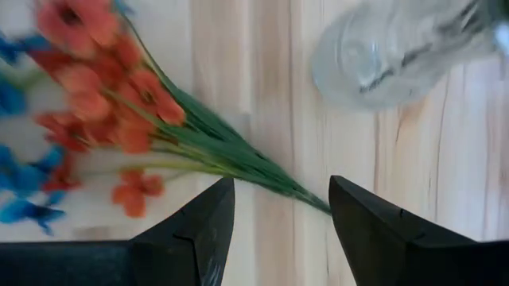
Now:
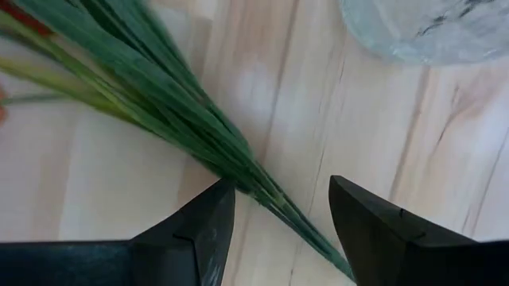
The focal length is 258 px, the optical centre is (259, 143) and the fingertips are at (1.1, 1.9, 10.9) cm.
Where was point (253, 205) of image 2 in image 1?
[294, 201]
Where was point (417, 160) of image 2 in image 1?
[386, 153]
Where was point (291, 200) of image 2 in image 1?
[314, 194]
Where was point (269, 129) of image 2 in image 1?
[293, 156]
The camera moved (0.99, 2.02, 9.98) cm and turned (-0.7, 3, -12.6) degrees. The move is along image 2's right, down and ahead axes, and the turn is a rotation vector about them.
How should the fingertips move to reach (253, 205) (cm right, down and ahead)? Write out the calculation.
Same point in image 1: (294, 201)
Lens distortion: small
Without the rotation = (294, 201) rotated by (0.7, -3, 12.6) degrees = (267, 202)
Parallax in x = 267 - 253 = 14 px
Pixels from centre = 267 - 259 = 8 px
Depth = (focal length × move right - pixels from centre × move ahead) / parallax = (258 × 0.99 - 8 × 9.98) / 14 = (255.42 - 79.84) / 14 = 175.58 / 14 = 12.5 cm
Right of the camera = (x - centre x) × depth / focal length = (253 - 259) × 12.5 / 258 = -0.3 cm
Down from the camera = (y - centre y) × depth / focal length = (205 - 143) × 12.5 / 258 = 3.0 cm
Offset = (right, down, depth) - fingertips = (-0.3, 3.0, 12.5) - (1.1, 1.9, 10.9) = (-1.4, 1.1, 1.6) cm
Would the fingertips close on that exact spot? maybe
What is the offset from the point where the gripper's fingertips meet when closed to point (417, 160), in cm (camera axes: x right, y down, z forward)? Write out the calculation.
Same point in image 1: (386, 153)
Lens distortion: small
Without the rotation = (386, 153) rotated by (0.7, -3, 12.6) degrees = (365, 175)
Parallax in x = 365 - 417 = -52 px
Pixels from centre = 365 - 259 = 106 px
Depth = (focal length × move right - pixels from centre × move ahead) / parallax = (258 × 0.99 - 106 × 9.98) / (-52) = (255.42 - 1057.88) / (-52) = -802.46 / (-52) = 15.4 cm
Right of the camera = (x - centre x) × depth / focal length = (417 - 259) × 15.4 / 258 = 9.4 cm
Down from the camera = (y - centre y) × depth / focal length = (160 - 143) × 15.4 / 258 = 1.0 cm
Offset = (right, down, depth) - fingertips = (9.4, 1.0, 15.4) - (1.1, 1.9, 10.9) = (8.3, -0.9, 4.5) cm
Would the fingertips close on that exact spot? no
